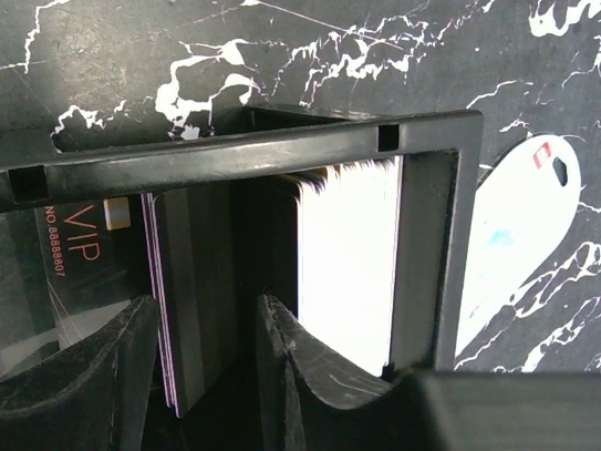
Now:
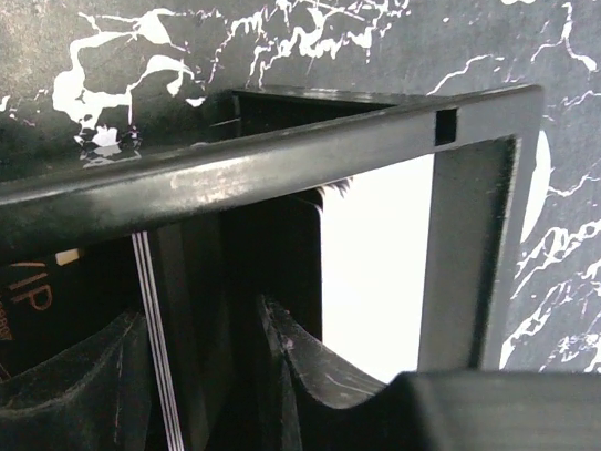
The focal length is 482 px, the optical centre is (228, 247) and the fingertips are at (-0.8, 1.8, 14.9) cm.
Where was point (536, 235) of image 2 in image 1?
[567, 247]
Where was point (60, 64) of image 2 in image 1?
[162, 78]
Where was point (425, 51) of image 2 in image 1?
[457, 75]
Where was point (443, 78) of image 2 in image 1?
[474, 98]
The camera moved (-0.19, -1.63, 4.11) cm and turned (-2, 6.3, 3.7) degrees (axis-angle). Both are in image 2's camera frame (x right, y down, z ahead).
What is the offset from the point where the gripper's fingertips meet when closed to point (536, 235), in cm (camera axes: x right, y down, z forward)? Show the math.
Same point in image 1: (567, 247)
Lens distortion: small
Corrected for the turn = (567, 247) rotated by (2, -6.3, -3.7) degrees = (492, 212)
Parallax in x = 492 - 536 = -44 px
Pixels from centre = 492 - 228 = 264 px
Depth = (focal length * move right - pixels from centre * move ahead) / parallax = (482 * (-0.19) - 264 * 4.11) / (-44) = (-91.58 - 1085.04) / (-44) = -1176.62 / (-44) = 26.7 cm
Right of the camera ~ 17.2 cm
Down from the camera ~ -0.7 cm
From the fingertips = (right, down, depth) - fingertips = (17.2, -0.7, 26.7) - (-0.8, 1.8, 14.9) = (18.0, -2.5, 11.8) cm
Would the fingertips close on that exact spot? no
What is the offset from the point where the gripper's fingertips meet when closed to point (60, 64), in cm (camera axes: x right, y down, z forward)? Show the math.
Same point in image 1: (162, 78)
Lens distortion: small
Corrected for the turn = (162, 78) rotated by (2, -6.3, -3.7) degrees = (94, 61)
Parallax in x = 94 - 60 = 34 px
Pixels from centre = 94 - 228 = -134 px
Depth = (focal length * move right - pixels from centre * move ahead) / parallax = (482 * (-0.19) - (-134) * 4.11) / 34 = (-91.58 - (-550.74)) / 34 = 459.16 / 34 = 13.5 cm
Right of the camera = (x - centre x) * depth / focal length = (60 - 228) * 13.5 / 482 = -4.7 cm
Down from the camera = (y - centre y) * depth / focal length = (64 - 247) * 13.5 / 482 = -5.1 cm
From the fingertips = (right, down, depth) - fingertips = (-4.7, -5.1, 13.5) - (-0.8, 1.8, 14.9) = (-3.9, -6.9, -1.4) cm
Would the fingertips close on that exact spot? no
